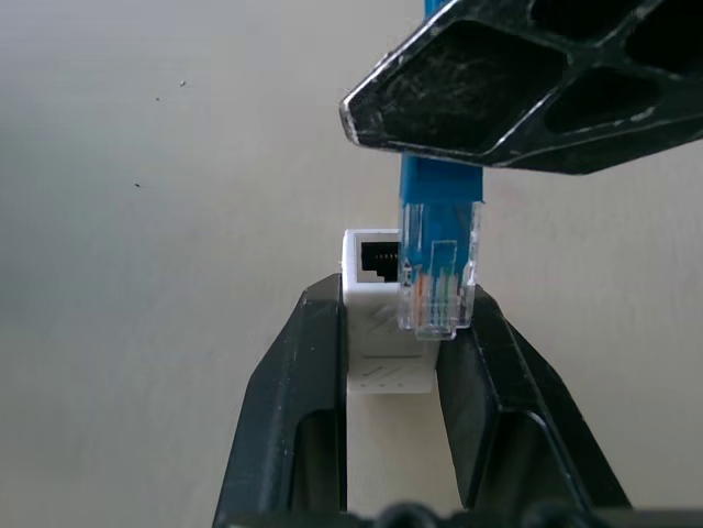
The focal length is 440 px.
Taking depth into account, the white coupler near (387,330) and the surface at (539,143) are 4.2 centimeters apart.
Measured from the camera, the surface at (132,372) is 10.2 centimeters away.
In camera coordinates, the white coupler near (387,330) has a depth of 8.2 centimeters.
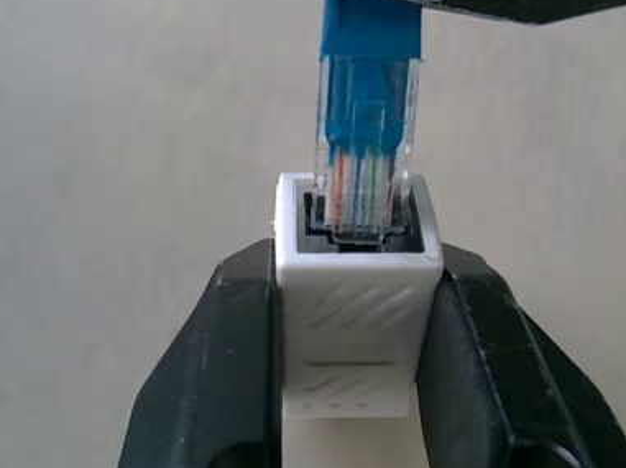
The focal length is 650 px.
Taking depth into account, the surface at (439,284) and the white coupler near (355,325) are 1.2 centimeters apart.
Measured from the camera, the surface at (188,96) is 12.8 centimeters away.
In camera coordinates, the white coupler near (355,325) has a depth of 8.3 centimeters.
